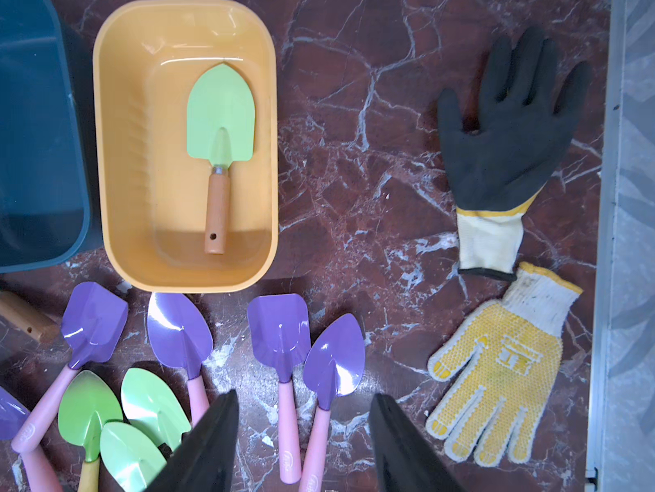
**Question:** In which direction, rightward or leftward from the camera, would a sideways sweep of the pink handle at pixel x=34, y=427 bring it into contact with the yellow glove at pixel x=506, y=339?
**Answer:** rightward

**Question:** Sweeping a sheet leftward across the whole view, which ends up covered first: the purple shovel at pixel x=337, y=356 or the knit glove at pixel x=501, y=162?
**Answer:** the knit glove

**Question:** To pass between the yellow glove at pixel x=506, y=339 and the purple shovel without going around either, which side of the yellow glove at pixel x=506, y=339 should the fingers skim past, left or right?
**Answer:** left

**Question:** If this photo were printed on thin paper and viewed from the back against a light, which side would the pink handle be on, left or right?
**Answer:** right

